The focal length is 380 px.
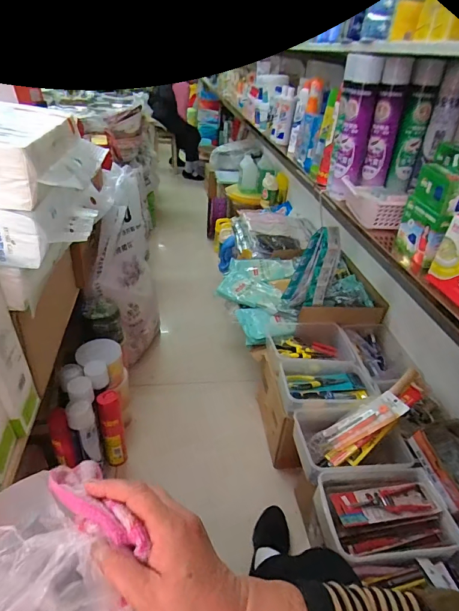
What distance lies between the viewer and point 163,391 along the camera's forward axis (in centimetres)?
133.3

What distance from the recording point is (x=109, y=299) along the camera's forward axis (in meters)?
1.280

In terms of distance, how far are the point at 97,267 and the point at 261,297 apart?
0.592 m

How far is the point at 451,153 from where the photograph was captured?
697 millimetres

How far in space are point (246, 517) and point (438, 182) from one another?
3.360 ft

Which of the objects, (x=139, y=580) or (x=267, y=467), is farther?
(x=267, y=467)

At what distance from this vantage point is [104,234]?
119.8 cm

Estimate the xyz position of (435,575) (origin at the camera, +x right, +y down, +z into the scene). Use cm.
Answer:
(39.1, 51.3, 71.4)

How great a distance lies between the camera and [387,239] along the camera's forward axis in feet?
2.860

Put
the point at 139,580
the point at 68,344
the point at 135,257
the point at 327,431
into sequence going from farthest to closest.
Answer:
the point at 135,257
the point at 68,344
the point at 327,431
the point at 139,580

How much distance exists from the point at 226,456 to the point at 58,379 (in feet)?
1.890

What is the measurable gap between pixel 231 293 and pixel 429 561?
3.311 feet

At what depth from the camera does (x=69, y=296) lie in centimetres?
101.5

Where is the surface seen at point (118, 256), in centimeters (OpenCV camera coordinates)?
(-40.6, -17.8, 137.0)

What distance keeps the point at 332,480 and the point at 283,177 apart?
1.863 m

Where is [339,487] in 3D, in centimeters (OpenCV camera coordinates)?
(24.0, 39.8, 82.3)

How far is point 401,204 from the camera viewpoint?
827 millimetres

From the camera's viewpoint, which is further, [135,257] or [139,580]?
[135,257]

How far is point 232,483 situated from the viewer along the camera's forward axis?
118.4 cm

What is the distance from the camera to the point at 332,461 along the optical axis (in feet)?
3.038

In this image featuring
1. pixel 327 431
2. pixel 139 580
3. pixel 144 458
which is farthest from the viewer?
pixel 144 458

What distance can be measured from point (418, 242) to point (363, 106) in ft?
1.358

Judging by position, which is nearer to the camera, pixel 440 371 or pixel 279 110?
pixel 440 371
